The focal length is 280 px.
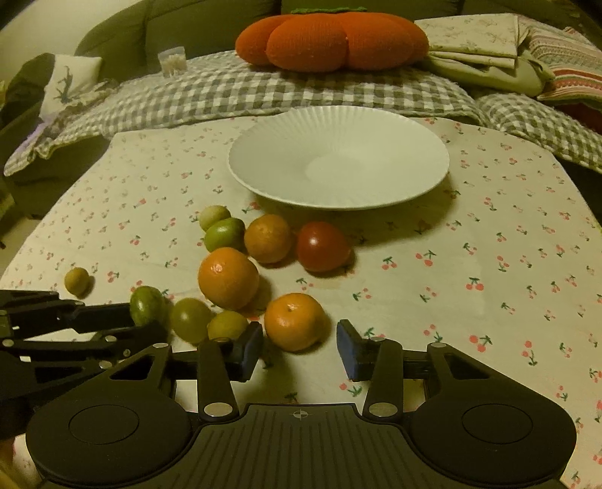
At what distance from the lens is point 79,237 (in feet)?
0.864

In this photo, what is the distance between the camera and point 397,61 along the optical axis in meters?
0.343

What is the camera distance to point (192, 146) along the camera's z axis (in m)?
0.365

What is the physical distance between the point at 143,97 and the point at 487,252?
0.629m

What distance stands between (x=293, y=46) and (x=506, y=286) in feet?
1.338

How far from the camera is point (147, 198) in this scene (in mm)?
293

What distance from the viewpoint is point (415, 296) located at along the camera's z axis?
0.581 feet

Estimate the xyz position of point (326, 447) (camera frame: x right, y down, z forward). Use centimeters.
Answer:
(0.5, 3.7, 4.6)

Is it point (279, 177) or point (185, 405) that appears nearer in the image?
point (185, 405)

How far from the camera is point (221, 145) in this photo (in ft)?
1.128

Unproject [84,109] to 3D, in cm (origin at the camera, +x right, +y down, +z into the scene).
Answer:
(-72.6, -50.4, 62.0)

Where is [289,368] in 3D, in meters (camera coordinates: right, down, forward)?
(-0.008, 0.063, 0.155)

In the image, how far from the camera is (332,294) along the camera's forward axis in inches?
7.33

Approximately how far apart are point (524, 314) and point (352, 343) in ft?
0.502

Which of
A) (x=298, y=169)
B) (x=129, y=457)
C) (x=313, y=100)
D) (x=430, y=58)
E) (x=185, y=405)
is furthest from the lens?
(x=430, y=58)

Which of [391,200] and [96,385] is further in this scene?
[391,200]

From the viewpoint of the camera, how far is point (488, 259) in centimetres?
19.0

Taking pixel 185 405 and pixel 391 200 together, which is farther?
pixel 391 200

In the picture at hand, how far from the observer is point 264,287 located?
19.7 centimetres

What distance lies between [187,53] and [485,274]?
1117 millimetres

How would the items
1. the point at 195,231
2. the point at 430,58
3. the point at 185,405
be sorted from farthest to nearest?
the point at 430,58 → the point at 195,231 → the point at 185,405

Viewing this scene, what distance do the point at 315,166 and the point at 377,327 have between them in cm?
18.5

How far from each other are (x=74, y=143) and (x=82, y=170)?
0.271 ft
